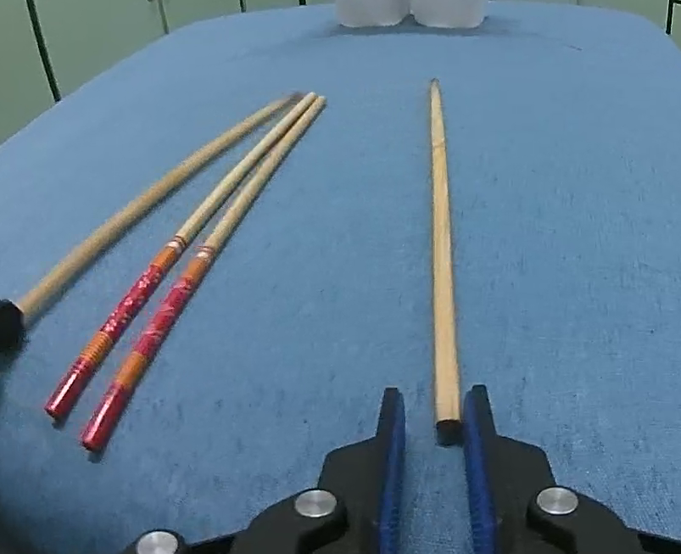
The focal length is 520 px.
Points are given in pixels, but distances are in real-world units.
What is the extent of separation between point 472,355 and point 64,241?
20.5 cm

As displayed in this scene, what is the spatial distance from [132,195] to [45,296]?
0.078m

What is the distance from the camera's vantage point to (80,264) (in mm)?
216

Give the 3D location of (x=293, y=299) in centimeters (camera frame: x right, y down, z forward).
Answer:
(-1.6, 0.8, 17.7)

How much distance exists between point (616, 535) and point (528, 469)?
26 millimetres

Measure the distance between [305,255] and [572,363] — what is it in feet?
0.337

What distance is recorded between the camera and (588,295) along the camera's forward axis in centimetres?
15.5

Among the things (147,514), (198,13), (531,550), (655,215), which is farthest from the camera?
(198,13)

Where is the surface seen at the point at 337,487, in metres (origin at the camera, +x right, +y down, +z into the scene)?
(-0.001, 0.037, 0.087)

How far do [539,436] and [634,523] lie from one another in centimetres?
3.4

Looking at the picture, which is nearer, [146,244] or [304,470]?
[304,470]

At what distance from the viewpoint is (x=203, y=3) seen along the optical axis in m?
1.805

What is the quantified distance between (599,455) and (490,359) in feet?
0.140

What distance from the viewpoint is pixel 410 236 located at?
193 millimetres

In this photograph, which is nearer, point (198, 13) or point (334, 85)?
point (334, 85)

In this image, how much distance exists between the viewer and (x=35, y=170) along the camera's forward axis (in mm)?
327

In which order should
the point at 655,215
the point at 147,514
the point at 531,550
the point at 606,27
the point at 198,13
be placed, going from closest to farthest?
the point at 531,550 < the point at 147,514 < the point at 655,215 < the point at 606,27 < the point at 198,13

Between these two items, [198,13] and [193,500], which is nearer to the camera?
[193,500]

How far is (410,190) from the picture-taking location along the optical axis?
0.218 meters

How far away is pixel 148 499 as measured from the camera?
0.126 m

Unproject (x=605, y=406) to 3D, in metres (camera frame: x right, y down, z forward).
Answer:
(0.070, 0.035, 0.123)

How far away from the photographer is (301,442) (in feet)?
0.439

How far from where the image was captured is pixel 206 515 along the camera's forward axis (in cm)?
12.1
